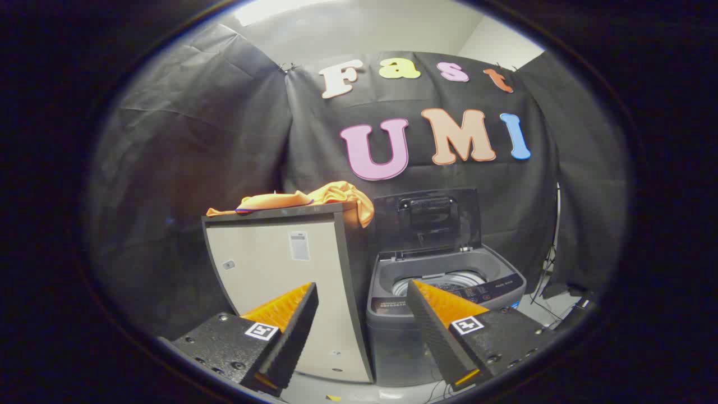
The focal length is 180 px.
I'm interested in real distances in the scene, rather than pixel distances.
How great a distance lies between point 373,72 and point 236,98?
2.392 ft

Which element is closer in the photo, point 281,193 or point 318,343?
point 318,343

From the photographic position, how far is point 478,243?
526 millimetres

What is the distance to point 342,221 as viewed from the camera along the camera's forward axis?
0.921ft

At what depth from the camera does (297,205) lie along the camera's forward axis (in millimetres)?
316

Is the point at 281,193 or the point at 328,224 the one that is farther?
the point at 281,193

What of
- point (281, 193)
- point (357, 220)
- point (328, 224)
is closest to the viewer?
point (328, 224)

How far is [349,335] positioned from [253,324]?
356 millimetres

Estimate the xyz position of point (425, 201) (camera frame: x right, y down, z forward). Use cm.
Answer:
(19.3, -2.7, 54.9)

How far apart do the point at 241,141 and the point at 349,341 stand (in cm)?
86.1

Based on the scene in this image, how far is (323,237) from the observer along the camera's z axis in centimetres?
28.8

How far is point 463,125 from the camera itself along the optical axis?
2.216ft

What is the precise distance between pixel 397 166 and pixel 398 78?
58.3 cm

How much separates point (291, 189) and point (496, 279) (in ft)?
3.05

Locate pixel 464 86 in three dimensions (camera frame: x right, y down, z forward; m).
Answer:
(0.537, -0.749, 0.646)

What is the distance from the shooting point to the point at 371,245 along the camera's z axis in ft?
1.95

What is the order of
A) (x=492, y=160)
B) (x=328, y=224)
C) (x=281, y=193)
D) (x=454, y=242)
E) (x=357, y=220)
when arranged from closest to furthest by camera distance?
(x=328, y=224) → (x=357, y=220) → (x=454, y=242) → (x=492, y=160) → (x=281, y=193)

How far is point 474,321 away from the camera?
0.06 meters

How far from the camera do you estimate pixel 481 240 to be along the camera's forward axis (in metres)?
0.52

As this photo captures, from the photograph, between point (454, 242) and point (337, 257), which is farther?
point (454, 242)

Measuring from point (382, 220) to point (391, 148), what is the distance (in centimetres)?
39.6

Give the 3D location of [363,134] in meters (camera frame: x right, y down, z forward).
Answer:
(0.002, -0.394, 0.787)

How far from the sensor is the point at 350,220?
1.078ft
